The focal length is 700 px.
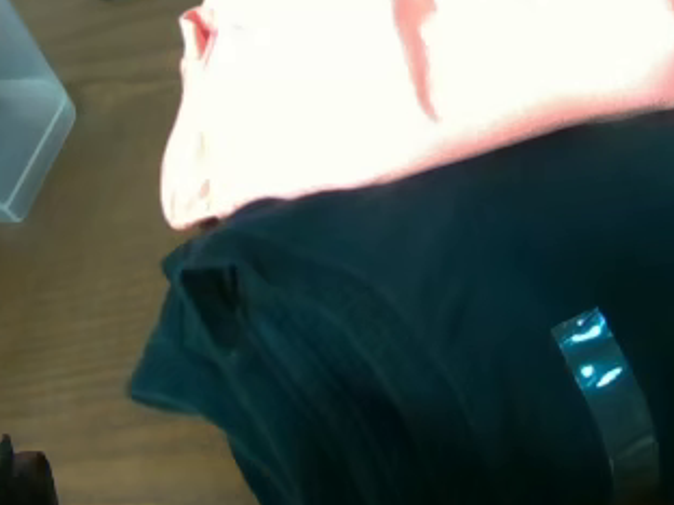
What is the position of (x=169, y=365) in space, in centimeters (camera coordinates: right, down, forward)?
(-4.7, 3.3, 20.6)

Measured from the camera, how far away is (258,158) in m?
0.23

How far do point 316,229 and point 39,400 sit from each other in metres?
0.11

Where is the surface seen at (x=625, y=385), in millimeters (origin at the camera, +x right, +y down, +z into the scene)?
(64, 29, 150)

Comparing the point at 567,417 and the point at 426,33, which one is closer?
the point at 567,417

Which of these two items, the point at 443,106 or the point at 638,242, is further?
the point at 443,106

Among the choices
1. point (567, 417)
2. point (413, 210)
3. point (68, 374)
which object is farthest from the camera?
point (68, 374)

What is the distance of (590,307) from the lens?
0.16 meters

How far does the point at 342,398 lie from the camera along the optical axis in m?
0.17

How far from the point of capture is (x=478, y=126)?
215 millimetres

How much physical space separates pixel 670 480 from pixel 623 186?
0.07 meters

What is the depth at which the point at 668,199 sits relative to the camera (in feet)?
0.54

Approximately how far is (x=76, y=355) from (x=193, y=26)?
0.439 ft

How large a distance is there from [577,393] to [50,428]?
16.7 centimetres

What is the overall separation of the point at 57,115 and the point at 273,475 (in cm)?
20.4

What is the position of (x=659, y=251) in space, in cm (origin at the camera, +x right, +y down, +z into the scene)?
(7.7, 0.0, 15.9)

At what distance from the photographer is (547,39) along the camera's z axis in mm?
220

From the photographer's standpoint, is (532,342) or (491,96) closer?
(532,342)

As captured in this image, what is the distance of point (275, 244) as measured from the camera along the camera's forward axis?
0.20m

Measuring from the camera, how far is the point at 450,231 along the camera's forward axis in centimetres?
18.2

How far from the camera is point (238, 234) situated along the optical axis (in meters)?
0.20

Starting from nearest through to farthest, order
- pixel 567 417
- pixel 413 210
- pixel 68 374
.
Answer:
pixel 567 417
pixel 413 210
pixel 68 374
